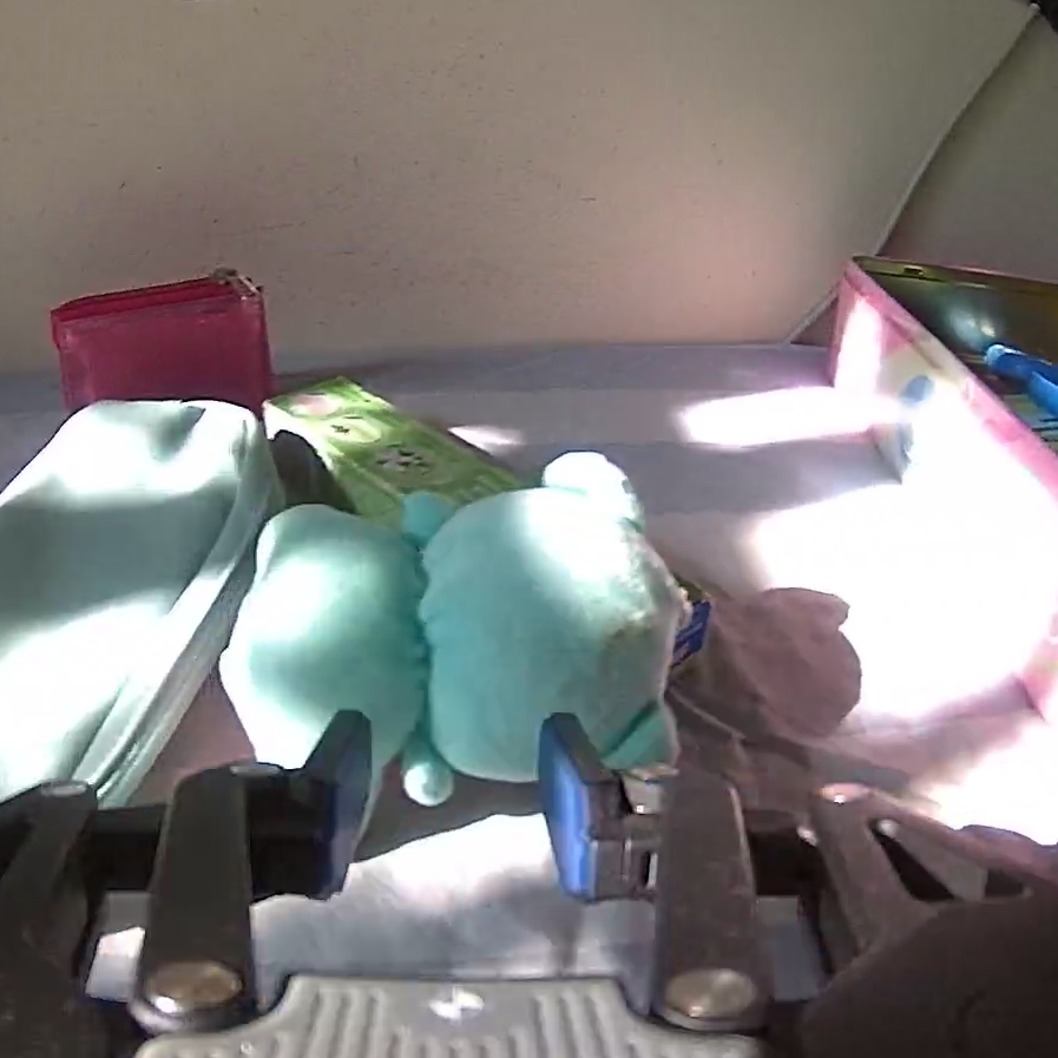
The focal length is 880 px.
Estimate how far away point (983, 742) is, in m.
0.232
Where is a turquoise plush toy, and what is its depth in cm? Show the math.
Pixel: (459, 628)
Edge pixels: (222, 680), (680, 596)
Apparent size = √((680 − 222)² + (680 − 596)²) = 466 px
True size ≈ 11.0 cm
Distance = focal length × true size / apparent size = 880 × 11.0 / 466 = 20.8 cm
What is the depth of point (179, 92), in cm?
40.0
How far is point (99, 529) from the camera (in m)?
0.290
